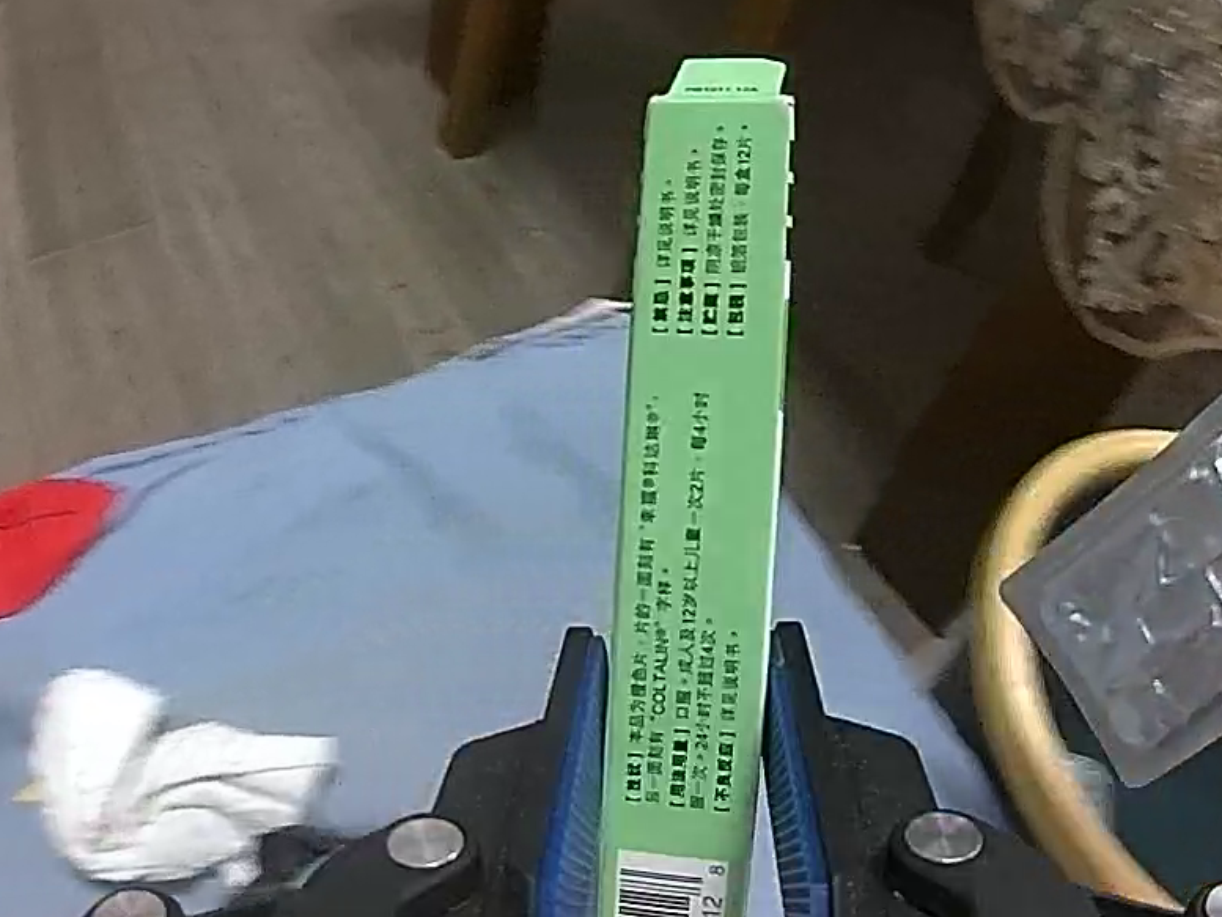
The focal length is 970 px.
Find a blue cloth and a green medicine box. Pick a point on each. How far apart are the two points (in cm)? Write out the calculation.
Blue cloth: at (378, 573), depth ≈ 31.6 cm
Green medicine box: at (700, 480), depth ≈ 10.3 cm
Difference across the image ≈ 11.4 cm
Depth difference = 31.6 − 10.3 = 21.3 cm
Distance = √(difference across the image² + depth difference²) = √(11.4² + 21.3²) = 24.2 cm
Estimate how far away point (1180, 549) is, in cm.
20.9
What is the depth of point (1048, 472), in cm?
38.0
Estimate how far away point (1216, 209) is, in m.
0.377
